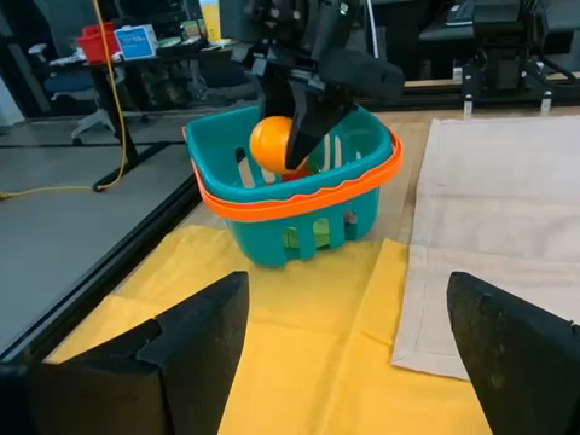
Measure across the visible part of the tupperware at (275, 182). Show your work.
True size: about 15.7 cm
Edges: (205, 201), (402, 148)
Size in pixels = sqrt((402 - 205)^2 + (201 - 148)^2) = 204 px
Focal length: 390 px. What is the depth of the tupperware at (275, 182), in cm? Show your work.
Distance from the camera = focal length * true size / size in pixels = 390 * 15.7 / 204 = 30.0 cm
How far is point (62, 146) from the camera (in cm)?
343.9
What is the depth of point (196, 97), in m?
3.564
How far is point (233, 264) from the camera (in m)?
0.359
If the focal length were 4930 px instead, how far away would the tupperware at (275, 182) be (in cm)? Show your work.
Distance from the camera = focal length * true size / size in pixels = 4930 * 15.7 / 204 = 379.4 cm
